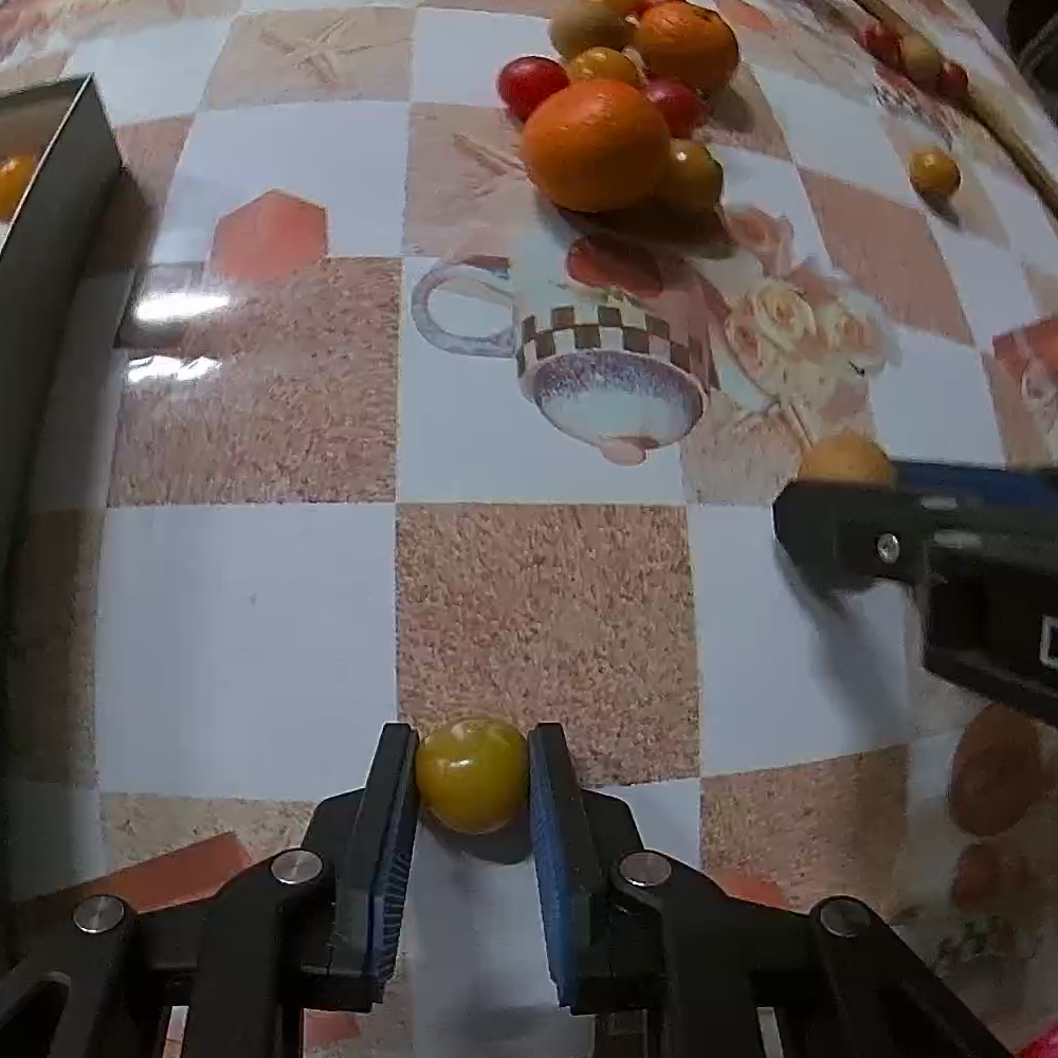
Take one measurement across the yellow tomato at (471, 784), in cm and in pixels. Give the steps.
Actual span ≈ 2.1 cm
Edges: (471, 717), (471, 835)
Span in the image = 835 - 717 = 118 px
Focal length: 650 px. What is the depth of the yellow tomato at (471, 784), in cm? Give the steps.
Depth = focal length · actual span / span in the image = 650 · 2.1 / 118 = 11.6 cm
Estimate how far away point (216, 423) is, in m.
0.134
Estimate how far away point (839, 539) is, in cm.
11.6
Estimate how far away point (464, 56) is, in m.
0.163
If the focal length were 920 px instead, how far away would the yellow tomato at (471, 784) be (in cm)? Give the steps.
Depth = focal length · actual span / span in the image = 920 · 2.1 / 118 = 16.4 cm
